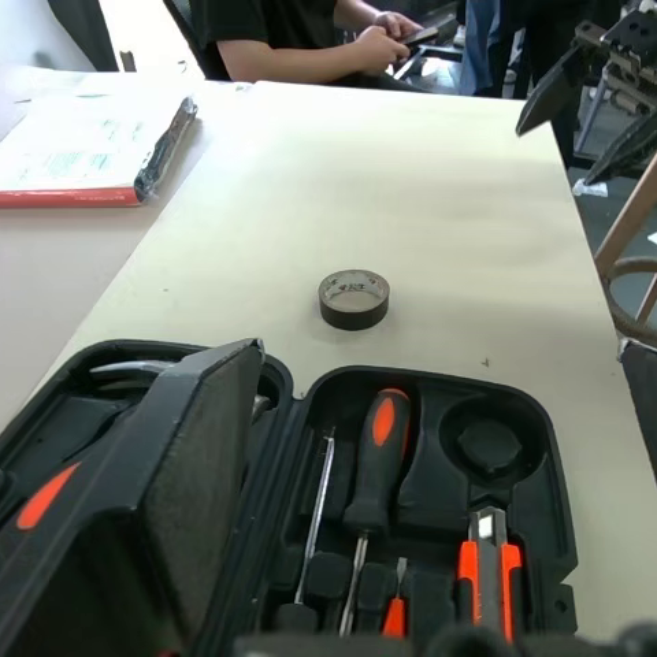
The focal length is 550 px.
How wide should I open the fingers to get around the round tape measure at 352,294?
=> Width-wise, the round tape measure at 352,294 comes in at 4.5 cm.
